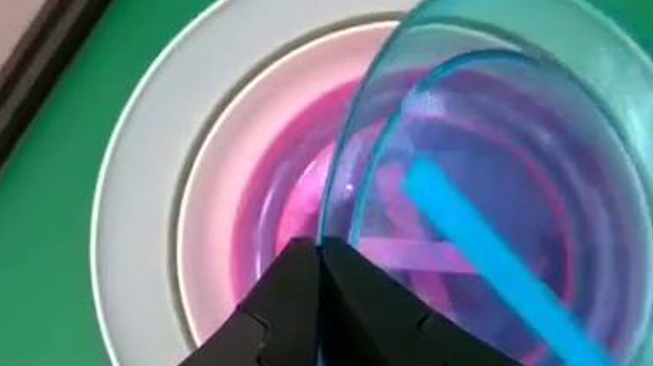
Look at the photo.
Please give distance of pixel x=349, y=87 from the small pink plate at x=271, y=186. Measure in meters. 0.052 metres.
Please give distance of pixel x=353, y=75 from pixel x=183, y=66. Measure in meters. 0.078 metres.
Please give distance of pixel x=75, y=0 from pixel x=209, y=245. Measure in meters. 0.141 metres.
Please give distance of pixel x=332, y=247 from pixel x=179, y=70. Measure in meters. 0.175 metres.
